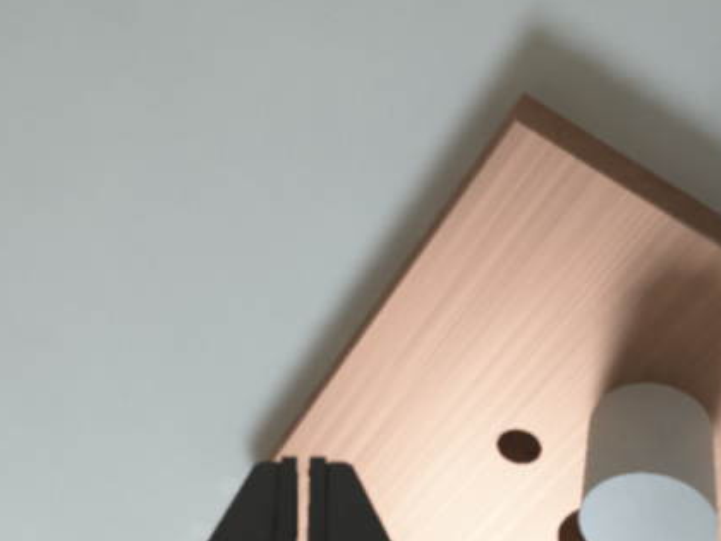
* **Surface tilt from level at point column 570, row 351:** 0°
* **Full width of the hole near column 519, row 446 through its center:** 0.01 m
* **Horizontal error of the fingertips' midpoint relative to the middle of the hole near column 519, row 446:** 0.07 m
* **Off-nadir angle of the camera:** 34°
